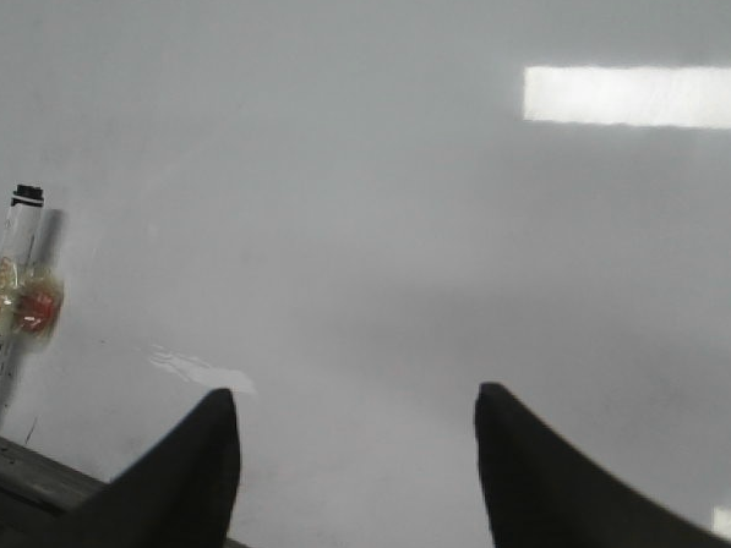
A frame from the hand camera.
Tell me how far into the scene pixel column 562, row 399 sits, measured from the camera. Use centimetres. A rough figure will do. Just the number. 23
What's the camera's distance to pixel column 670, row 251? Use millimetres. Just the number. 223
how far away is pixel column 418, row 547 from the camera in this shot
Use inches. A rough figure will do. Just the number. 10
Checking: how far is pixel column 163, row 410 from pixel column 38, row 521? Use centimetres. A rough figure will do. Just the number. 8
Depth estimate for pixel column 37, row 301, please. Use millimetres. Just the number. 328
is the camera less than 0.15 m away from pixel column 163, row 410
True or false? False
